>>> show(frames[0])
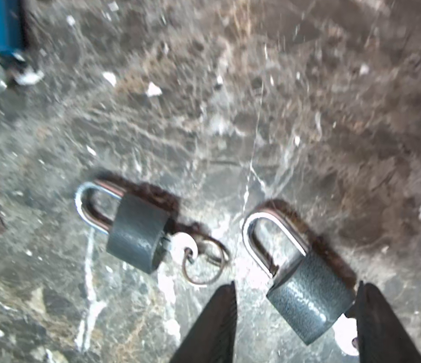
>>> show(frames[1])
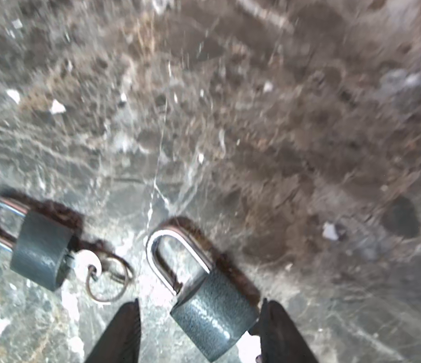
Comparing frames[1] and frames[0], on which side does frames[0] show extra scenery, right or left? left
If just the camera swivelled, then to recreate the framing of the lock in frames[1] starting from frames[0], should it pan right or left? right
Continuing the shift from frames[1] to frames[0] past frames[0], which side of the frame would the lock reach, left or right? right
